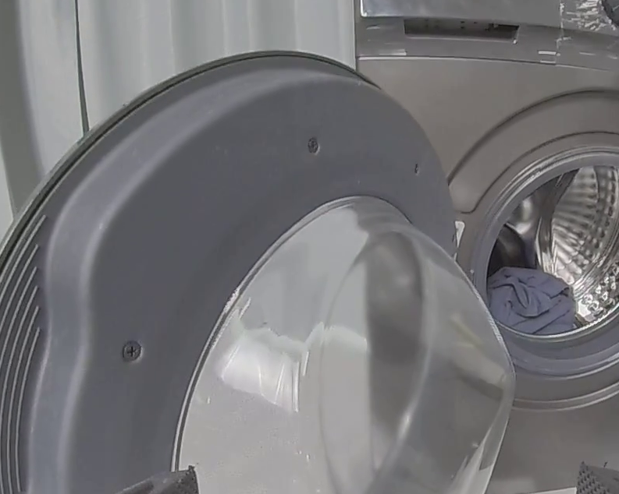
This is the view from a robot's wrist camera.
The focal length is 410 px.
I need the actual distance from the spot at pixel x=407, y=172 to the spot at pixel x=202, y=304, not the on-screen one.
Around 19.0 cm.

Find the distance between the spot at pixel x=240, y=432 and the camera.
17.5 cm, roughly.

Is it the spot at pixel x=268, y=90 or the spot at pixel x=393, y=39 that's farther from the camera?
The spot at pixel x=393, y=39 sits farther back.

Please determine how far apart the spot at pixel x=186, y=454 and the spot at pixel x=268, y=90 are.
16.6 cm or so.

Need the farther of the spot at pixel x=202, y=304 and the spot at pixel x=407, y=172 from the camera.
Probably the spot at pixel x=407, y=172.

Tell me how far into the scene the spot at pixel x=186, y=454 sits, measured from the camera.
About 16.8 cm from the camera.

